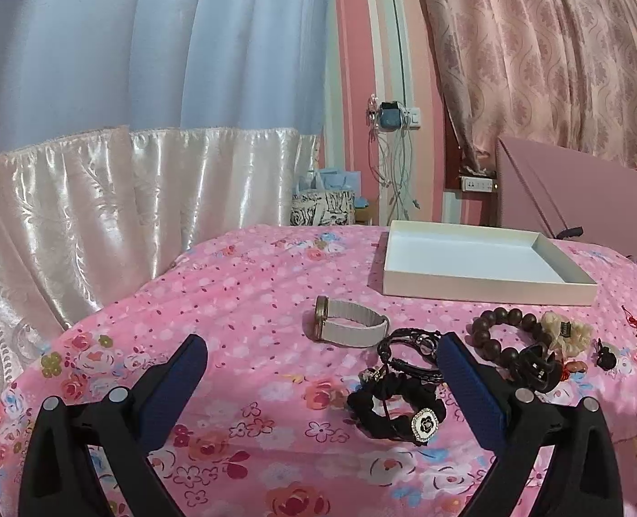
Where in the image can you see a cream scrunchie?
(563, 332)

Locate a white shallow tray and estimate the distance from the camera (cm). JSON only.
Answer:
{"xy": [488, 284], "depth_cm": 28.9}

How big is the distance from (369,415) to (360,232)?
0.429 m

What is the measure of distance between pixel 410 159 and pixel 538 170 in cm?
59.5

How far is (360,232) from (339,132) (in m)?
0.765

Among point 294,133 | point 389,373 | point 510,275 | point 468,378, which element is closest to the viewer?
point 468,378

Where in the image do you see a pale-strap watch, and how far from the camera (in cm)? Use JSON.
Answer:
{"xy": [348, 327], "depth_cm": 24.6}

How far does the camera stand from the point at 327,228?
595 millimetres

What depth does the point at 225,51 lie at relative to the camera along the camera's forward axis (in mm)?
442

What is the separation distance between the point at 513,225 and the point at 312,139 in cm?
94.6

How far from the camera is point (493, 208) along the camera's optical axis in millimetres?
1029

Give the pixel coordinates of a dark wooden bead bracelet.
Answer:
(498, 334)

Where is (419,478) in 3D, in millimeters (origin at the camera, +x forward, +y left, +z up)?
(122, -60, -132)

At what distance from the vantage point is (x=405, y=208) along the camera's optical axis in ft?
3.900

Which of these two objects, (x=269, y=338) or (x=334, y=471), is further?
(x=269, y=338)

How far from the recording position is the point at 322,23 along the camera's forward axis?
901 mm

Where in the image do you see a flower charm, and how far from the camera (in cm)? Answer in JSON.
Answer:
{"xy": [425, 425], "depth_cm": 15.2}

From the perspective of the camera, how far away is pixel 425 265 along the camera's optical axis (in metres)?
0.413

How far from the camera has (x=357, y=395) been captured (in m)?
0.182

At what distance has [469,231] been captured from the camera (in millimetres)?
495

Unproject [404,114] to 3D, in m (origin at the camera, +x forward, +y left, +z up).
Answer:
(1.028, -0.358, 0.606)

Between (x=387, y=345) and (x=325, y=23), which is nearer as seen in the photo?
(x=387, y=345)
